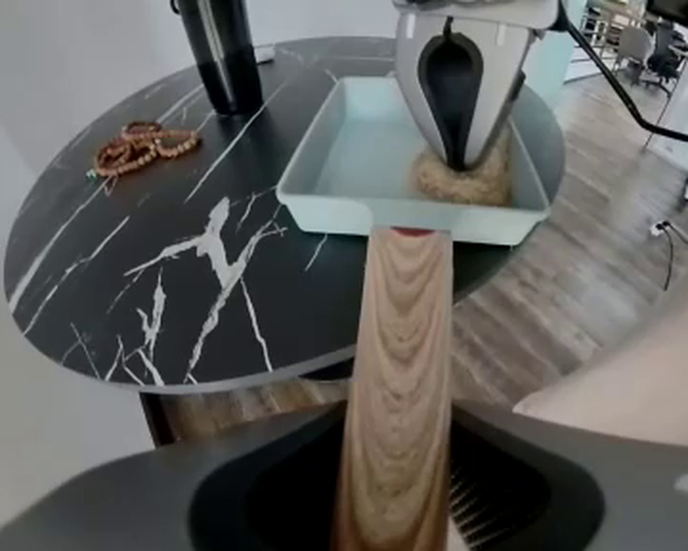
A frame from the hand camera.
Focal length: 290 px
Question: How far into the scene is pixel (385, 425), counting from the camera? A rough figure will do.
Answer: The camera is 0.08 metres from pixel (385, 425).

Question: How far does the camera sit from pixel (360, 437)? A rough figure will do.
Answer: I'd say 0.08 metres.

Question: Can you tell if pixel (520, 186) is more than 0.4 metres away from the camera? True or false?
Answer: False.

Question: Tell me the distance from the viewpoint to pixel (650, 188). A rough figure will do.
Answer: Its depth is about 1.14 metres.

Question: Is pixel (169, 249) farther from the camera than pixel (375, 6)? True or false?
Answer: False.

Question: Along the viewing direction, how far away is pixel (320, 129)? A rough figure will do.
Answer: Depth: 0.22 metres.

